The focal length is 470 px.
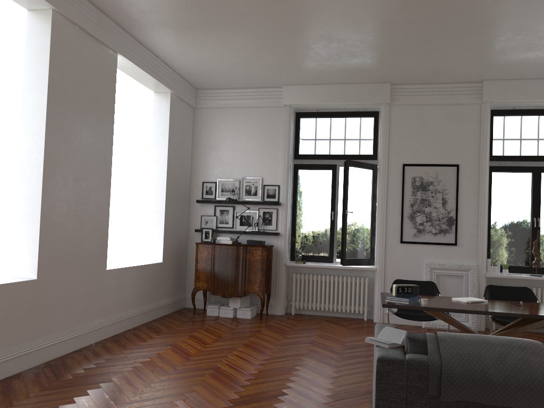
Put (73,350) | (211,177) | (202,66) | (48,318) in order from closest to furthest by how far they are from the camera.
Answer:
(48,318) → (73,350) → (202,66) → (211,177)

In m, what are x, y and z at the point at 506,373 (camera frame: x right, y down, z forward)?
(1.50, 1.02, 3.01)

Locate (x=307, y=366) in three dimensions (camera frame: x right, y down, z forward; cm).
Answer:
(39, 166, 512)

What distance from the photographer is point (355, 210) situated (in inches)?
311

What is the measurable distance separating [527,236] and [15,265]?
7.36 metres

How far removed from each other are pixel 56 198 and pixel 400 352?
3.79 meters

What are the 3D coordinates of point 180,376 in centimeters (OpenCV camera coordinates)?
(-90, 159, 462)

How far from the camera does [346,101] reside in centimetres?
795

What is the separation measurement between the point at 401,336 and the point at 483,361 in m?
0.60

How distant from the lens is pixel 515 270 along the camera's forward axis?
25.2 ft

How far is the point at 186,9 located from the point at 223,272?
4.01 m

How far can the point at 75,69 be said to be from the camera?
17.2 ft

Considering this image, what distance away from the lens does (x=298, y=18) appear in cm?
561

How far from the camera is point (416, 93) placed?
781 centimetres

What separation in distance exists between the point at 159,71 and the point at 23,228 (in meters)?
3.40

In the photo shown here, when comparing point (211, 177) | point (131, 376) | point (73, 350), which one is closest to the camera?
point (131, 376)

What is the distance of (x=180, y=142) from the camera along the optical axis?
8137 mm

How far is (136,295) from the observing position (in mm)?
6798

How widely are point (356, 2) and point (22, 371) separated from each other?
5127mm

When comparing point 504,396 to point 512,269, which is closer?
point 504,396

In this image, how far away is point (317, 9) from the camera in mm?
5365

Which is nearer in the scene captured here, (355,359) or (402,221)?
(355,359)

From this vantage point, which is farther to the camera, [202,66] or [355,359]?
[202,66]
